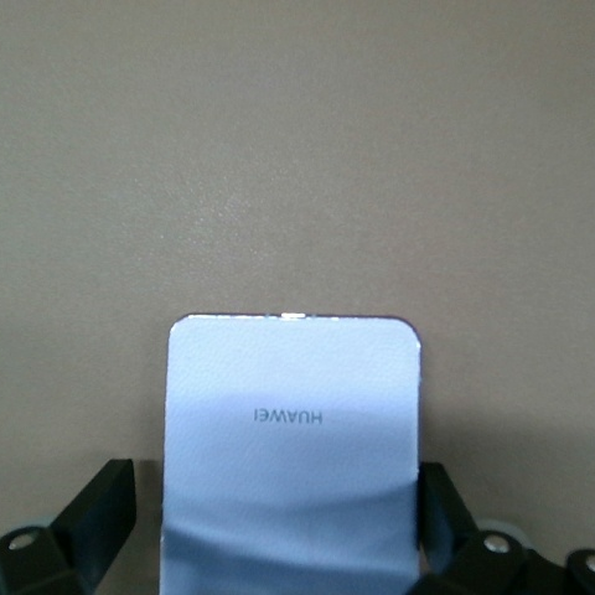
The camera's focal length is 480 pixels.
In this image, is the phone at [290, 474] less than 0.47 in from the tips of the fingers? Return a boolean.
false

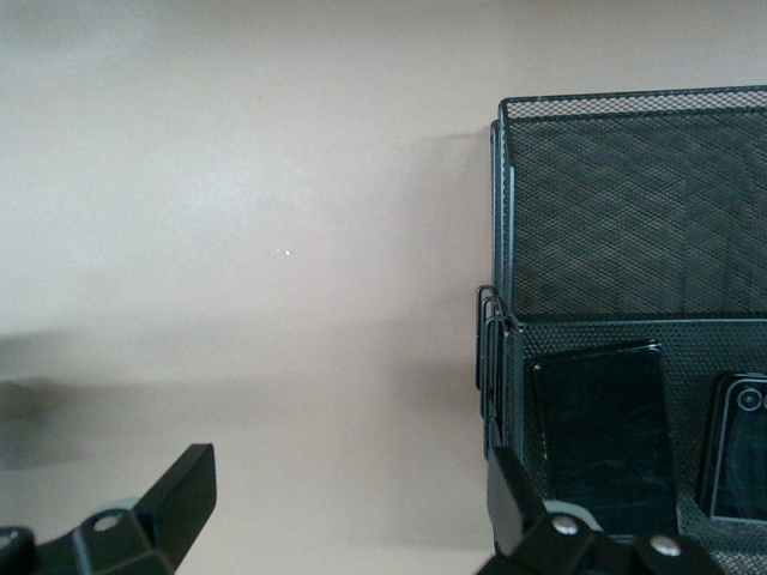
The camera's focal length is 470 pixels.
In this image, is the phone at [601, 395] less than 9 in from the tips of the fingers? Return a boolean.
true

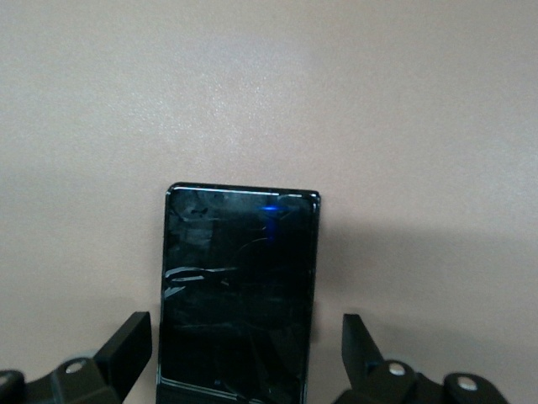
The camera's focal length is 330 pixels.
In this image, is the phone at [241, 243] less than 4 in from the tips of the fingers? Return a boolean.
true

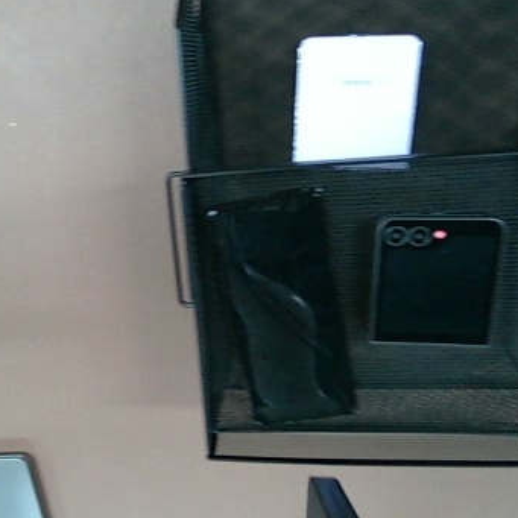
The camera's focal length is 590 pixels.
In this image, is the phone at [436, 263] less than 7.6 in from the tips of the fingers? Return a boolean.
false

